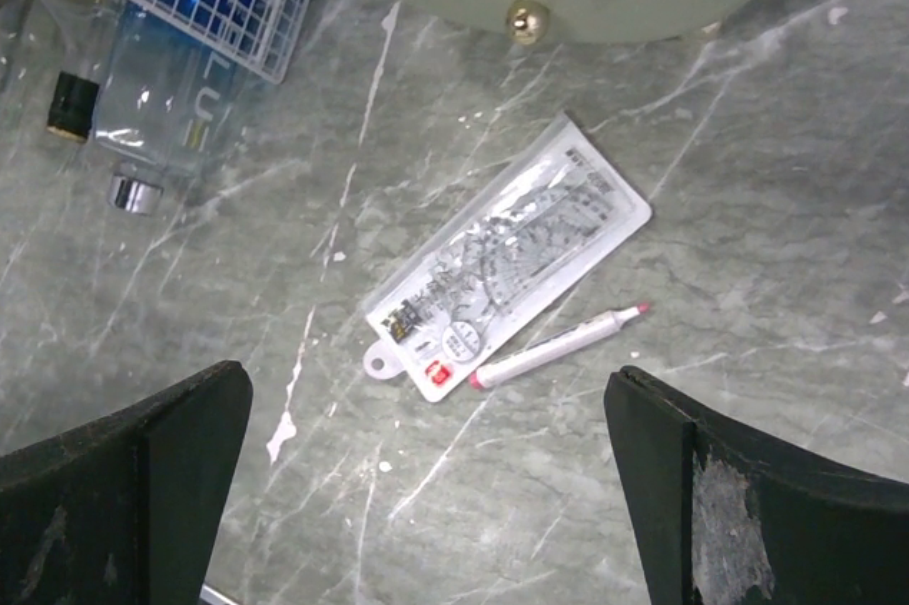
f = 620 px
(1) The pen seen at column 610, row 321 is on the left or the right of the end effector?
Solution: right
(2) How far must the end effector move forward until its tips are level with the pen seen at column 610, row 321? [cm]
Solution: 13 centimetres
